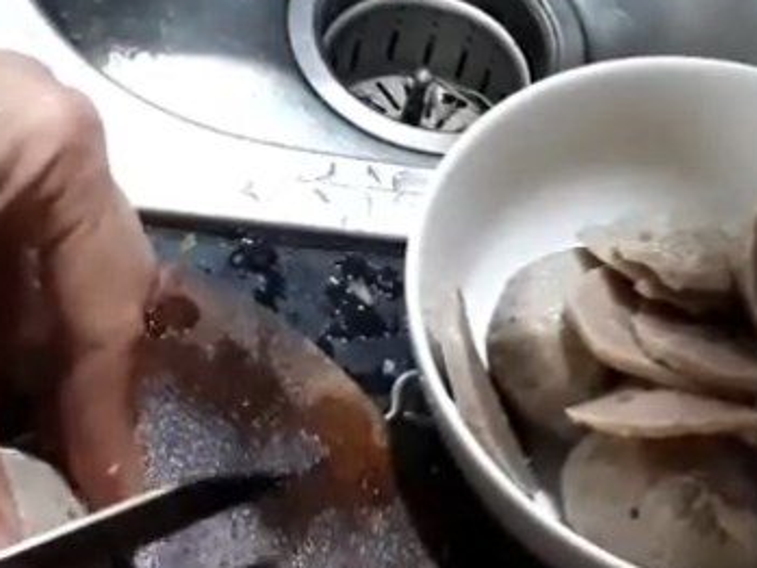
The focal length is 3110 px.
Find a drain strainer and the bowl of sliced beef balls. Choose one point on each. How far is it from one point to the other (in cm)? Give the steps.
Drain strainer: at (426, 29), depth: about 118.1 cm
Bowl of sliced beef balls: at (729, 345), depth: about 81.1 cm
Gap across the image: about 11.7 cm
Depth gap = 118.1 - 81.1 = 37.0 cm
Total distance = sqrt(gap across the image^2 + depth gap^2) = sqrt(11.7^2 + 37.0^2) = 38.8 cm
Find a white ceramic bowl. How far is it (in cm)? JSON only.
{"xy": [725, 168], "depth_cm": 88.3}
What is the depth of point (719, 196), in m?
0.885
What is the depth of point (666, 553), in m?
0.782
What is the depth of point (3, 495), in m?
0.780
